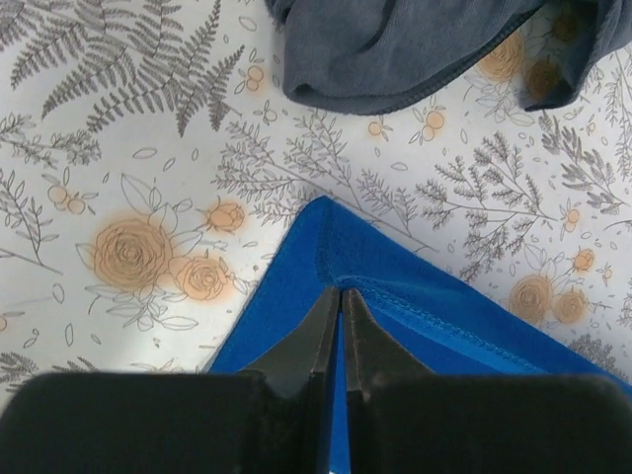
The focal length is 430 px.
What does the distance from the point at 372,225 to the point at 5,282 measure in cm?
20.8

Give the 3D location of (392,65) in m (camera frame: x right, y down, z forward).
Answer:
(0.043, -0.096, 0.235)

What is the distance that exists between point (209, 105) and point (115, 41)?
5.5cm

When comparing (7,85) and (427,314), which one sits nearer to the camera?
(7,85)

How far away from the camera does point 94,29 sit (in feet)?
0.741

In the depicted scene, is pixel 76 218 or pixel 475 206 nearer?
pixel 76 218

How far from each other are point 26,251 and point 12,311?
34 millimetres

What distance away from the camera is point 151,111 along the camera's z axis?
0.238 meters

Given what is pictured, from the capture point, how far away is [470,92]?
276mm

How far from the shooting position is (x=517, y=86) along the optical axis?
283 mm

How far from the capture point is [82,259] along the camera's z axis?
243mm

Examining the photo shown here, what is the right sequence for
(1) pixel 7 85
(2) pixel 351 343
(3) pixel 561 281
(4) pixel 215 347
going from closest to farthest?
(2) pixel 351 343, (1) pixel 7 85, (4) pixel 215 347, (3) pixel 561 281

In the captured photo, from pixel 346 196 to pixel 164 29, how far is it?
136 mm

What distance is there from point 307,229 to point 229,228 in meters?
0.047

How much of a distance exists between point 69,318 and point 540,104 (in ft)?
1.035

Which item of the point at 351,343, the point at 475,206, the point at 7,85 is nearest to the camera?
the point at 351,343

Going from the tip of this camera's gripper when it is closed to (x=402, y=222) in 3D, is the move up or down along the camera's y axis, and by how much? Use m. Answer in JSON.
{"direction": "up", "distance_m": 0.031}

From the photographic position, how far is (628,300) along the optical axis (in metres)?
0.337

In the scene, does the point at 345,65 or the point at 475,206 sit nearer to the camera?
the point at 345,65

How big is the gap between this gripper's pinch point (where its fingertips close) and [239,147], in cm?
13.6

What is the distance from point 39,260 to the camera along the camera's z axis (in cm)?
23.8

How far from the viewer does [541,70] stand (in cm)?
28.4

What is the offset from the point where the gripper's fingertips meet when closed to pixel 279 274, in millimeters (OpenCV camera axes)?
(-30, 2, 117)

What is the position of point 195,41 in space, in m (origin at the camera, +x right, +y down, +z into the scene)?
(-0.065, -0.106, 0.236)

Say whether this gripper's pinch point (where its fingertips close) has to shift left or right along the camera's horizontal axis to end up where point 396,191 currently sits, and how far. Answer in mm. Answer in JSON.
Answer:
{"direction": "right", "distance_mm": 44}

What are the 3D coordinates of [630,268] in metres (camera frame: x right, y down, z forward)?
(0.262, 0.026, 0.332)

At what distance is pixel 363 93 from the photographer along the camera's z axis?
241mm
